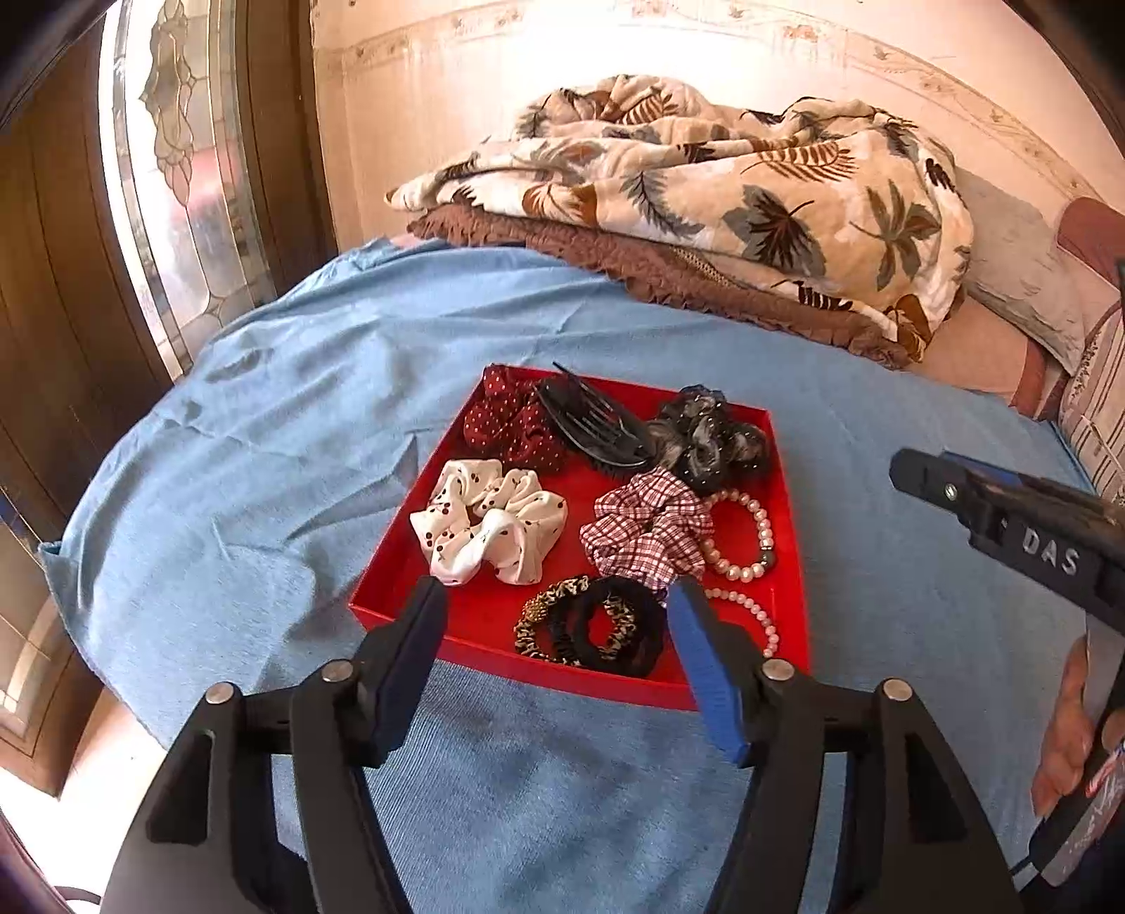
With the camera looking straight north, which compass direction, west or east, leads from the dark scrunchie at x=704, y=446 toward the white scrunchie at x=521, y=525?
(A) east
(B) west
B
If the dark scrunchie at x=704, y=446 is pushed straight away from the white scrunchie at x=521, y=525, which way does the dark scrunchie at x=704, y=446 slide in the image, left or right?
(A) right
(B) left
A
